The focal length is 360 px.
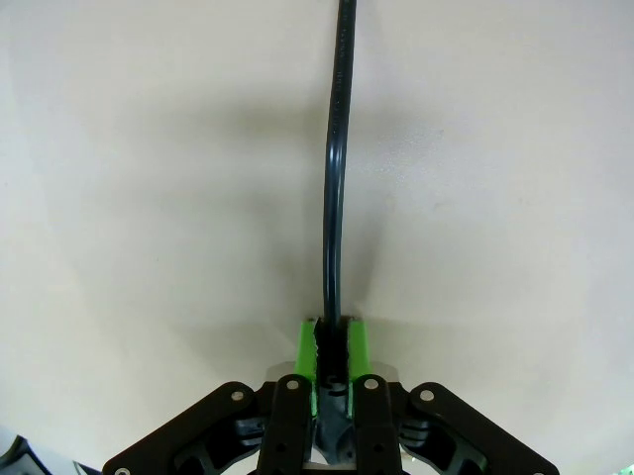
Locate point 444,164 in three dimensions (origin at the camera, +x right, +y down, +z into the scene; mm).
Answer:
(50, -32, 134)

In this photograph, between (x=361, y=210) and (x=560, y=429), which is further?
(x=560, y=429)

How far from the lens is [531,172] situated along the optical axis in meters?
0.13

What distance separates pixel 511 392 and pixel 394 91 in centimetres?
16.2

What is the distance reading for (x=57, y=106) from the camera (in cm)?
13.3

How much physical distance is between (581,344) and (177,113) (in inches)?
9.07

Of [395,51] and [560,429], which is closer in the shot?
[395,51]

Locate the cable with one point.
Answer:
(335, 198)

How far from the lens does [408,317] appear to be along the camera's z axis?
15.4cm

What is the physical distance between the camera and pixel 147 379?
0.17m

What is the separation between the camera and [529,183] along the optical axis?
133 millimetres

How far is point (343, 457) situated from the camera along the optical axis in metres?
0.13

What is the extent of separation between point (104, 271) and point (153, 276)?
2.9 cm

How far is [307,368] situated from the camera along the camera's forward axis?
114 mm

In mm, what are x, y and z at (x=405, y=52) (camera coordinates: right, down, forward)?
(34, -74, 122)

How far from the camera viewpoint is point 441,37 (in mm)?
119

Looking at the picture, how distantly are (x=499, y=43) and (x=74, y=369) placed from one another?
0.28 meters
